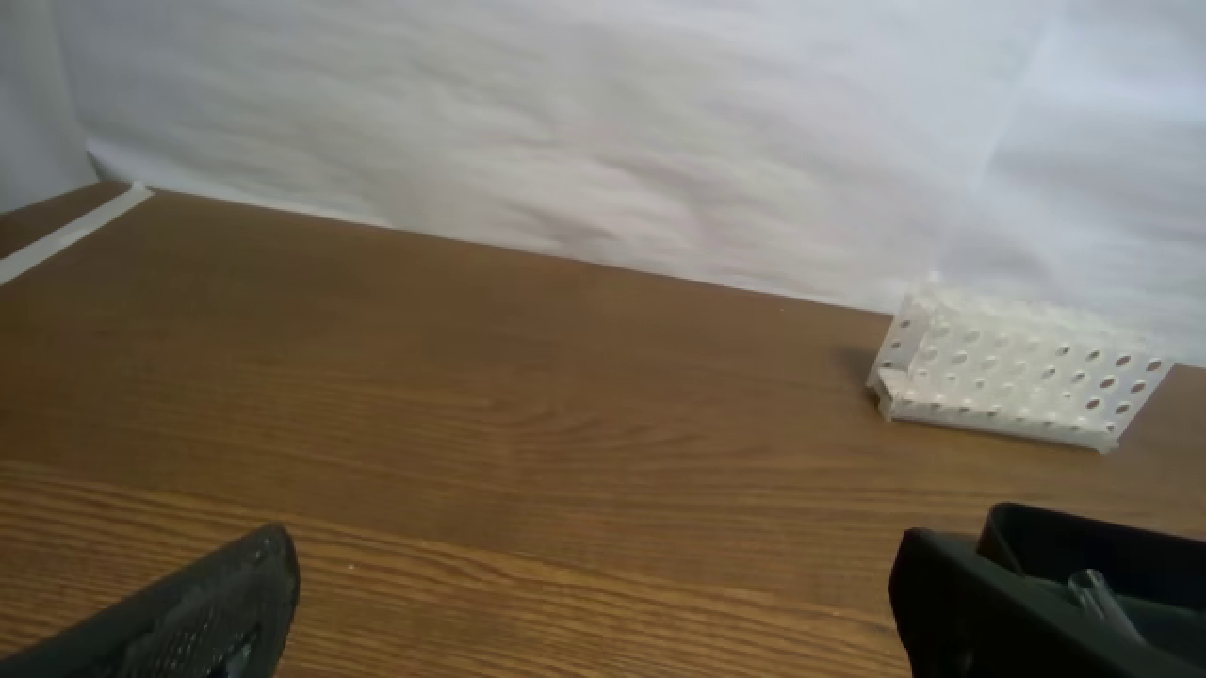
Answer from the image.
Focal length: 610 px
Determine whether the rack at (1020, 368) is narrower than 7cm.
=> Nope.
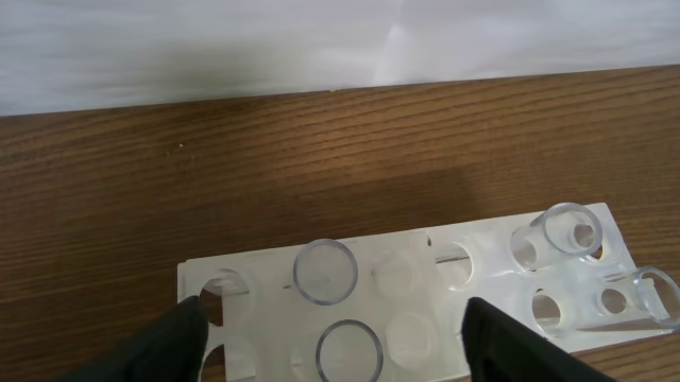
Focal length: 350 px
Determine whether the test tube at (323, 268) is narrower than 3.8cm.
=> Yep.
